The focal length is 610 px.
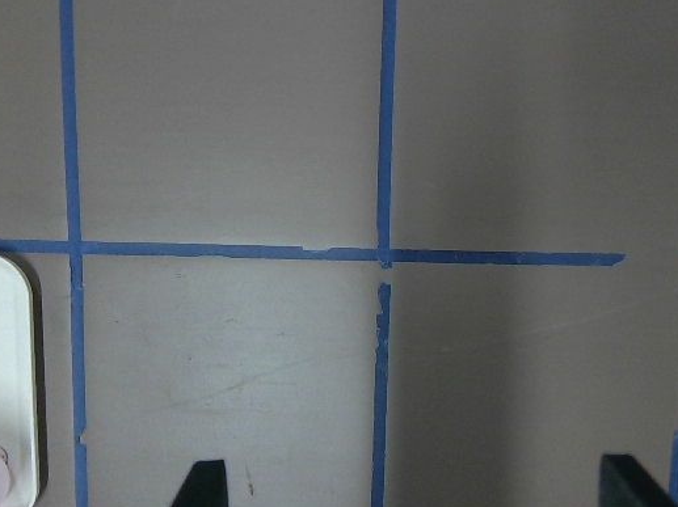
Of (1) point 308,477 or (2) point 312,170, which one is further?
(1) point 308,477

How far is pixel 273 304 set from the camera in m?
0.480

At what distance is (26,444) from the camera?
1.637 feet

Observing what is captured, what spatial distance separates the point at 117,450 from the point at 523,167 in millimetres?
394

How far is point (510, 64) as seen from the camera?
44.9 cm

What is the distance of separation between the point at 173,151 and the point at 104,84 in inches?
2.80

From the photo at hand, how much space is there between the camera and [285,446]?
0.494 meters

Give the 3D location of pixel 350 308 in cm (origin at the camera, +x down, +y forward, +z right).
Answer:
(4.3, 47.7, 0.9)

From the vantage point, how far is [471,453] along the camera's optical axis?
19.19 inches

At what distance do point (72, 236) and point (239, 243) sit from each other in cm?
12.9

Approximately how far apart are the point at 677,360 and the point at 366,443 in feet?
0.838

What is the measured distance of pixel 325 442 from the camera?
492 mm

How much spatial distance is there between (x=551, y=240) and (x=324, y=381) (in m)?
0.210

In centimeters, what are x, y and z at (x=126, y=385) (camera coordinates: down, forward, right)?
(10.6, 49.4, -17.0)

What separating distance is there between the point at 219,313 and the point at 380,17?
0.844 ft

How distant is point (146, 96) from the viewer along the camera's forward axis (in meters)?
0.465

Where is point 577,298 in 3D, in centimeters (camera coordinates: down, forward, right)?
(3.5, 46.8, 18.6)

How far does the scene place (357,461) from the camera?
1.616 ft

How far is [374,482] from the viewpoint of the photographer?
0.494 m

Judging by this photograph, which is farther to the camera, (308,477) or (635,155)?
(308,477)
